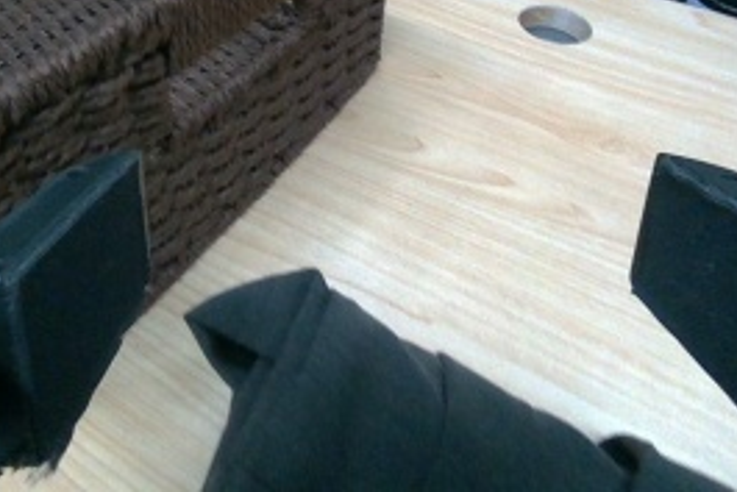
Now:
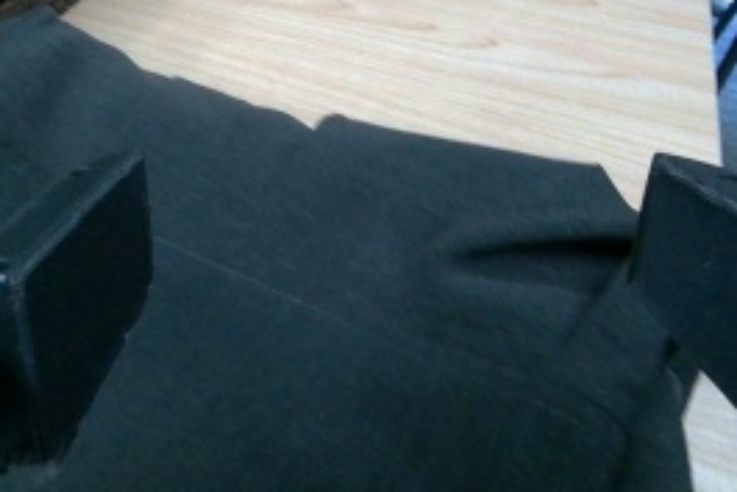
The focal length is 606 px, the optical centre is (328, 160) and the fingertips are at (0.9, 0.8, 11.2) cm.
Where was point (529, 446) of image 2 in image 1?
out of view
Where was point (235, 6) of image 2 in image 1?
[454, 198]
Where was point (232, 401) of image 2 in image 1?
out of view
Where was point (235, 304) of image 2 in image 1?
out of view
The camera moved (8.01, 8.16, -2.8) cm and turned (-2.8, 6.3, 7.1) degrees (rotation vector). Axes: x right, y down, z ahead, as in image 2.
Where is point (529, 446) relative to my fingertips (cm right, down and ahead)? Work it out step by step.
In image 1: out of view, so can't triangulate
Depth by eye ~ 13.0 cm
Right of the camera = (x - centre x) * depth / focal length = (529 - 328) * 13.0 / 606 = 4.3 cm
Down from the camera = (y - centre y) * depth / focal length = (446 - 160) * 13.0 / 606 = 6.1 cm
Offset = (right, down, depth) - fingertips = (4.3, 6.1, 13.0) - (0.9, 0.8, 11.2) = (3.4, 5.3, 1.8) cm
Between the fingers? no
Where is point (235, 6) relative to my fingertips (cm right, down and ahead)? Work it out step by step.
In image 1: (454, 198)
Lens distortion: small
Without the rotation = (454, 198) rotated by (2.8, -6.3, -7.1) degrees = (388, 157)
Parallax in x = 388 - 235 = 153 px
Pixels from centre = 388 - 328 = 60 px
Depth = (focal length * move right - pixels from centre * move ahead) / parallax = (606 * 8.01 - 60 * (-2.8)) / 153 = (4854.06 - (-168)) / 153 = 5022.06 / 153 = 32.8 cm
Right of the camera = (x - centre x) * depth / focal length = (235 - 328) * 32.8 / 606 = -5.0 cm
Down from the camera = (y - centre y) * depth / focal length = (6 - 160) * 32.8 / 606 = -8.3 cm
Offset = (right, down, depth) - fingertips = (-5.0, -8.3, 32.8) - (0.9, 0.8, 11.2) = (-5.9, -9.1, 21.6) cm
Between the fingers? no
